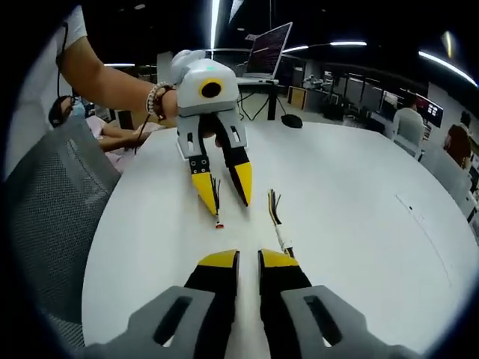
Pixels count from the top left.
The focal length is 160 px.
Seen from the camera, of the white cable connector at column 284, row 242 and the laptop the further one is the laptop.
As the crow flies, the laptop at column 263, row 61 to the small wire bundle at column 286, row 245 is 62 cm.
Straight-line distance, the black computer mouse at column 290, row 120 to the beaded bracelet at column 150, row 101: 44 cm.
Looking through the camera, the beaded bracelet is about 20 cm away.
